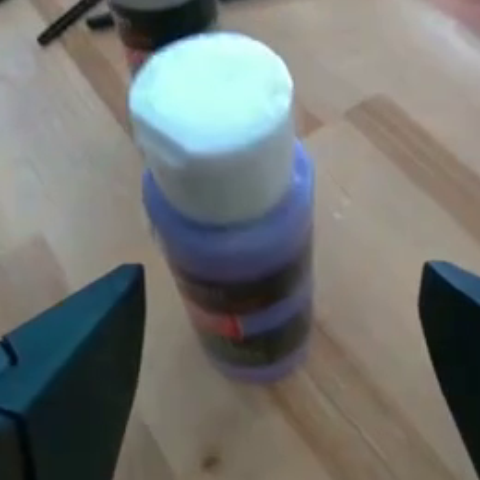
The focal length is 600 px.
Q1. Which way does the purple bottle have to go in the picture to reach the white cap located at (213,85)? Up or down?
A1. Up

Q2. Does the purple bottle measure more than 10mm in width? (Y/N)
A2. Y

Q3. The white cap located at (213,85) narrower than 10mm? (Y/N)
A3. N

